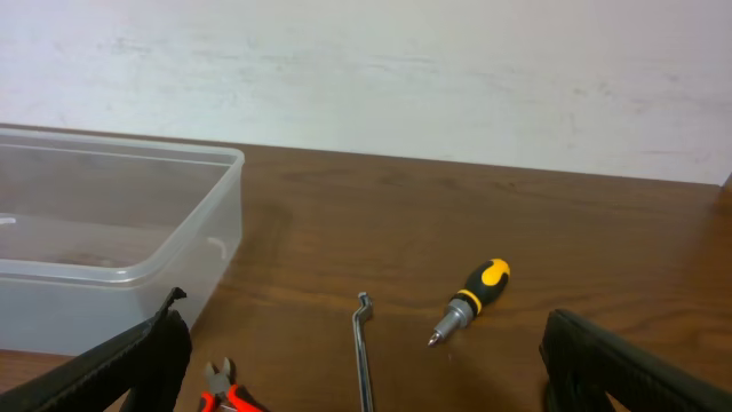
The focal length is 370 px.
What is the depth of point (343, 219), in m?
0.447
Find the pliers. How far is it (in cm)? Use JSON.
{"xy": [224, 389], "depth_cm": 24.9}
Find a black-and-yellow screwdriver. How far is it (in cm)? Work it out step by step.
Pixel: (486, 282)
Opposite edges: (455, 294), (479, 313)
Size in pixels = √((479 − 455)² + (313 − 294)²) = 31 px
True size ≈ 2.6 cm
Depth = focal length × true size ÷ size in pixels = 370 × 2.6 ÷ 31 = 31.0 cm
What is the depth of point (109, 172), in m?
0.341
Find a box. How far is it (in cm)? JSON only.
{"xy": [120, 207], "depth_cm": 36.4}
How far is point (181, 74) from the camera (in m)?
0.555
